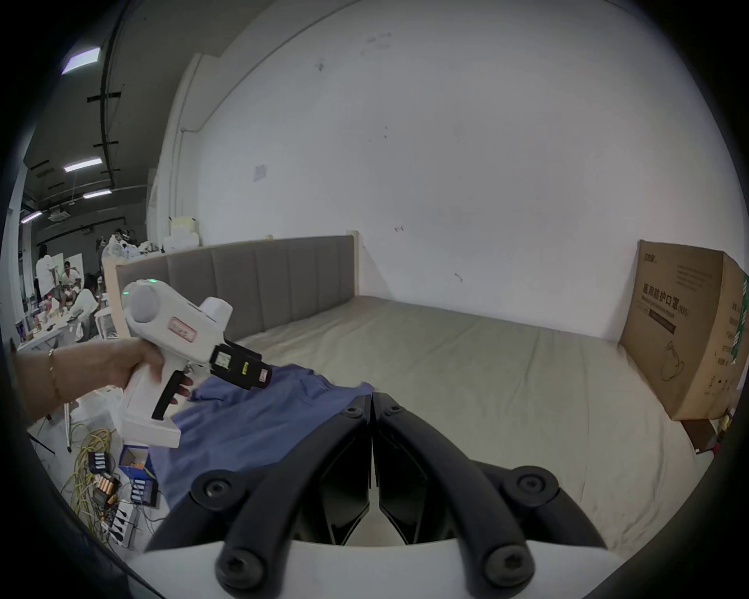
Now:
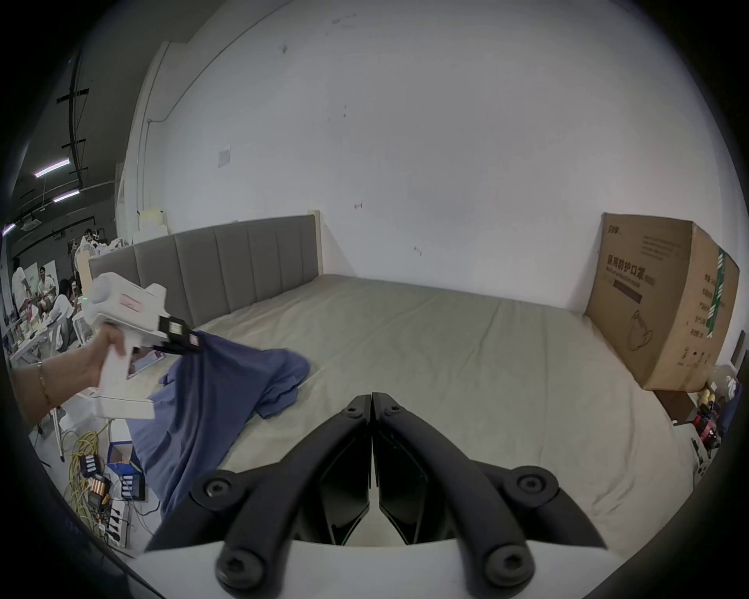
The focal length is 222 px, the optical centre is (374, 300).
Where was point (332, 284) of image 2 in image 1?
[371, 307]
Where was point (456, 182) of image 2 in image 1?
[497, 207]
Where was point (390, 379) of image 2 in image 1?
[439, 413]
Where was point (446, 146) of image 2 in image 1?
[486, 169]
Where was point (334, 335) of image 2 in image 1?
[377, 364]
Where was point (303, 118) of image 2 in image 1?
[341, 137]
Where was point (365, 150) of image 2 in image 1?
[405, 171]
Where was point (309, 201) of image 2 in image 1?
[346, 221]
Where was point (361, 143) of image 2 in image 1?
[401, 164]
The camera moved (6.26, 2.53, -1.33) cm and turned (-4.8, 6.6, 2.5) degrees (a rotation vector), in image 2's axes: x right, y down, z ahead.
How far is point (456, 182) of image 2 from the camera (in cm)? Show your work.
Match in image 1: (497, 207)
Lens distortion: too large to triangulate
Depth by eye ~ 87.8 cm
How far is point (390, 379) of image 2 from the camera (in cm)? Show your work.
Match in image 1: (439, 413)
Lens distortion: too large to triangulate
Depth by eye ~ 46.8 cm
